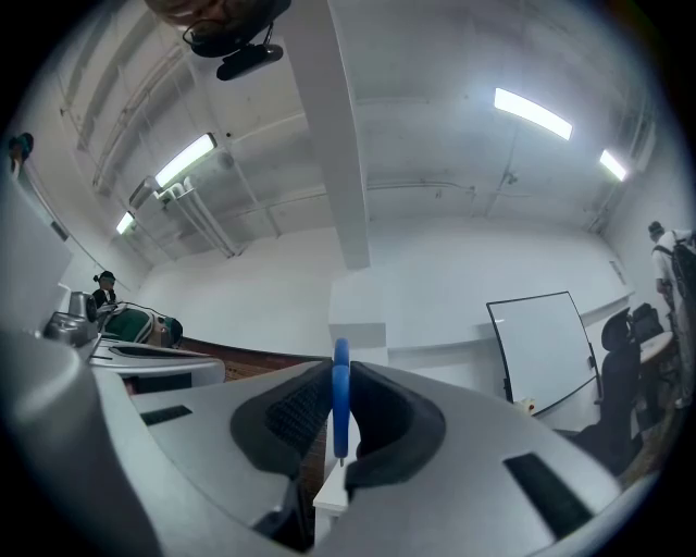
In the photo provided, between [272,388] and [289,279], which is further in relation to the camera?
[289,279]

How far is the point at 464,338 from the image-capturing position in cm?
106.6

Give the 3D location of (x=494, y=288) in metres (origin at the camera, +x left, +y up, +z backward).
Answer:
(-1.409, -0.093, -1.252)

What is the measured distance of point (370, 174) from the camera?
1843mm

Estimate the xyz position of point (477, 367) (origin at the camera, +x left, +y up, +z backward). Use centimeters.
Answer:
(-107.3, -71.7, -103.1)

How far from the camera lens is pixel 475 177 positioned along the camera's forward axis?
1647mm

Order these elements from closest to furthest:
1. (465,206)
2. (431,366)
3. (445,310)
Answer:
(431,366) < (445,310) < (465,206)

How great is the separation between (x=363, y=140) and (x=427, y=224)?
1.273m

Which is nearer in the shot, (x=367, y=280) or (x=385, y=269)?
(x=367, y=280)

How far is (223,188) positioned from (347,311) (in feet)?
8.191

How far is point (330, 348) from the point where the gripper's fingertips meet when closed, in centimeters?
125.4

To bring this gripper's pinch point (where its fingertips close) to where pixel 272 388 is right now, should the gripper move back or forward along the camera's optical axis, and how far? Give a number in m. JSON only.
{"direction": "back", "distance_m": 0.042}

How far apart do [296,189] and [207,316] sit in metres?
2.008

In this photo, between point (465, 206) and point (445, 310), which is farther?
point (465, 206)

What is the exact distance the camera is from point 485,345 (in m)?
1.108

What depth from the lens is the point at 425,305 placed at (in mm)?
1302

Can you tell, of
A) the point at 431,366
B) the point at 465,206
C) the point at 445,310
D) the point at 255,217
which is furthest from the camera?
the point at 255,217

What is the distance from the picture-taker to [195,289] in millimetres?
2016

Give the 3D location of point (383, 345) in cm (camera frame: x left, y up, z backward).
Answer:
(-27.1, -48.2, -113.1)

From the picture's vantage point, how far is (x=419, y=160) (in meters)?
1.635

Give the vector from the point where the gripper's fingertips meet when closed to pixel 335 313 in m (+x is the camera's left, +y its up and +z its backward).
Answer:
(0.071, -0.204, -1.087)

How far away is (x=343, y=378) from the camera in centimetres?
9.5

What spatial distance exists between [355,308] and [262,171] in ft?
6.859

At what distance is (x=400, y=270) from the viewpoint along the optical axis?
156.2cm

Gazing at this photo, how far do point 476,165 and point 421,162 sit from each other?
769 millimetres

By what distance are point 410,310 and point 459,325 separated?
16.50 inches

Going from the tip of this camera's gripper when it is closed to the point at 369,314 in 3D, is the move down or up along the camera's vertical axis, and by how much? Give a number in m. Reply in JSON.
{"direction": "down", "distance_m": 0.202}
